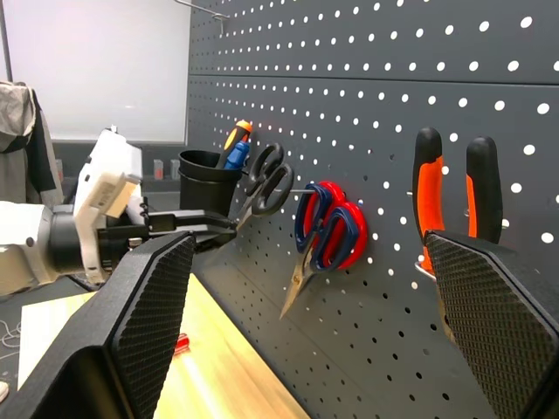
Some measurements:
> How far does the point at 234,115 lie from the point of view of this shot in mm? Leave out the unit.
503
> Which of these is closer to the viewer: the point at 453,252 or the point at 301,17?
point at 453,252
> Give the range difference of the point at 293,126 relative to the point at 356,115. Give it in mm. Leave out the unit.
79
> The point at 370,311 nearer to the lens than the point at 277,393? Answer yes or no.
Yes.
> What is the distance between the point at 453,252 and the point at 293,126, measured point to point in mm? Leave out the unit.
311
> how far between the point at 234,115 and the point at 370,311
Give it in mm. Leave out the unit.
334
